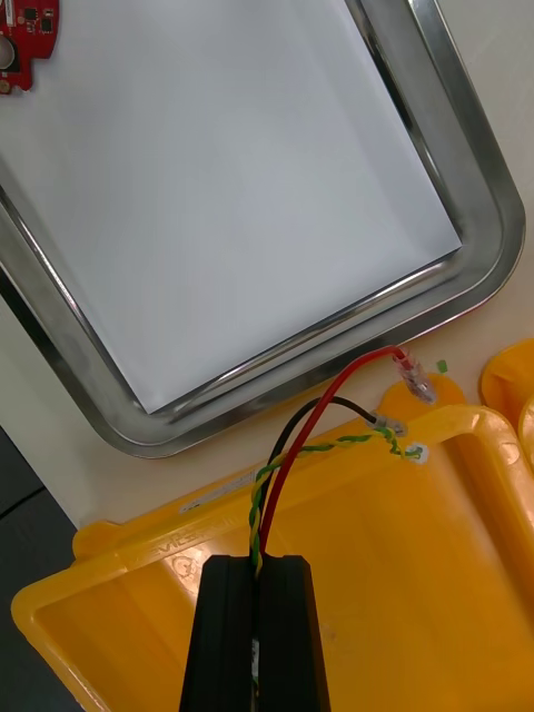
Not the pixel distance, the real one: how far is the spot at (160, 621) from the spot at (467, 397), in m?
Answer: 0.283 meters
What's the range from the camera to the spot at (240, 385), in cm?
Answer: 26.4 centimeters
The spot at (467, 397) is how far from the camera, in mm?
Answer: 266 millimeters
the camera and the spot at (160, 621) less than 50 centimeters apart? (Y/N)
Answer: Y
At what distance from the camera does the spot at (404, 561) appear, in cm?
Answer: 30.0 centimeters
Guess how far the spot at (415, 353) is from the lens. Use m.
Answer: 0.261 meters
